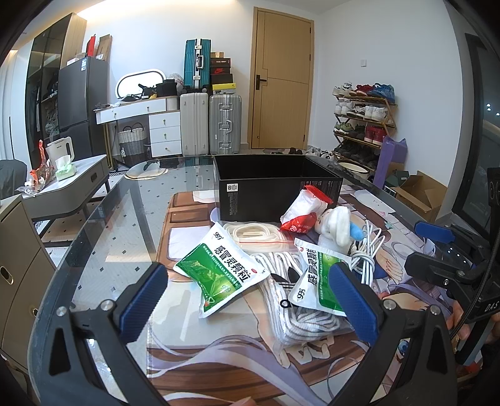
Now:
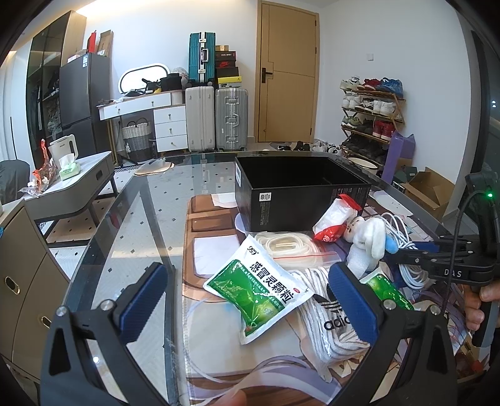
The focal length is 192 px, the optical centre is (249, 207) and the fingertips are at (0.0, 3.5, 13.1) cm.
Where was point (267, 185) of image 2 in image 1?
[236, 177]
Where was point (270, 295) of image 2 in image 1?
[229, 274]
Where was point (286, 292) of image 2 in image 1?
[243, 272]
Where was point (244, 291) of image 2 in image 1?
[206, 270]
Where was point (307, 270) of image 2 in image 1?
[271, 254]
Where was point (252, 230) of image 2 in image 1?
[222, 219]
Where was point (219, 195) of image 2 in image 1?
[200, 192]
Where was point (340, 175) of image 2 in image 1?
[313, 171]
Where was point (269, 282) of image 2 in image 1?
[229, 262]
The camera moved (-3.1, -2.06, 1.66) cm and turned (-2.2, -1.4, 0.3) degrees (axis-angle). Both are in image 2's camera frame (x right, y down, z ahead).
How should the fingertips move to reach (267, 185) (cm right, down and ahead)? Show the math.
Same point in image 1: (236, 177)
Lens distortion: too large to triangulate
Estimated depth ≈ 32.4 cm
Right of the camera ≈ 3.2 cm
Down from the camera ≈ -3.8 cm
From the fingertips = (right, down, depth) - fingertips = (3.2, -3.8, 32.4) - (0.0, 3.5, 13.1) = (3.2, -7.3, 19.3) cm
Between the fingers? no
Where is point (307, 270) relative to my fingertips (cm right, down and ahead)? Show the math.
Same point in image 1: (271, 254)
Lens distortion: too large to triangulate
Estimated depth ≈ 17.0 cm
Right of the camera ≈ 5.6 cm
Down from the camera ≈ 6.0 cm
From the fingertips = (right, down, depth) - fingertips = (5.6, 6.0, 17.0) - (0.0, 3.5, 13.1) = (5.6, 2.5, 3.9) cm
Between the fingers? no
